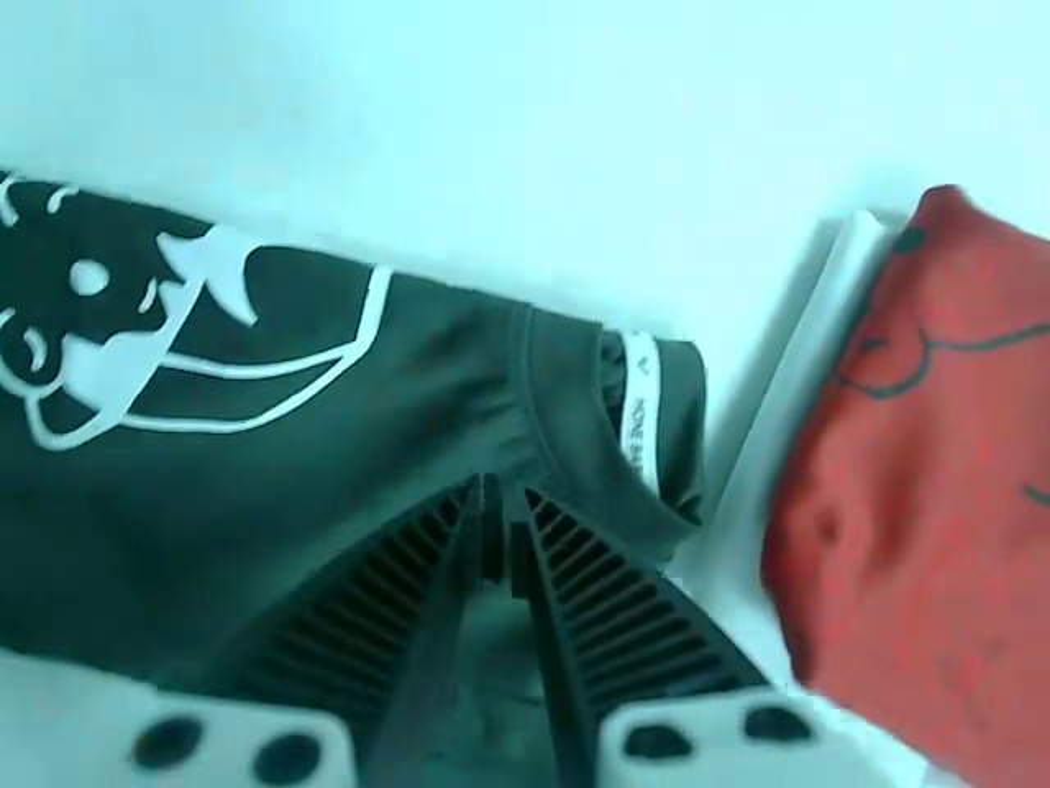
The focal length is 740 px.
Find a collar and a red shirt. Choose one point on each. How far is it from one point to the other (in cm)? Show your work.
Collar: at (648, 412), depth ≈ 21.6 cm
Red shirt: at (919, 494), depth ≈ 20.5 cm
Difference in the image plane ≈ 7.6 cm
Depth difference = 21.6 − 20.5 = 1.1 cm
Straight-line distance = √(difference in the image plane² + depth difference²) = √(7.6² + 1.1²) = 7.7 cm
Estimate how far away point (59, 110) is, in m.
0.214
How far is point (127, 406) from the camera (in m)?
0.214
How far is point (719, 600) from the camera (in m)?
0.222
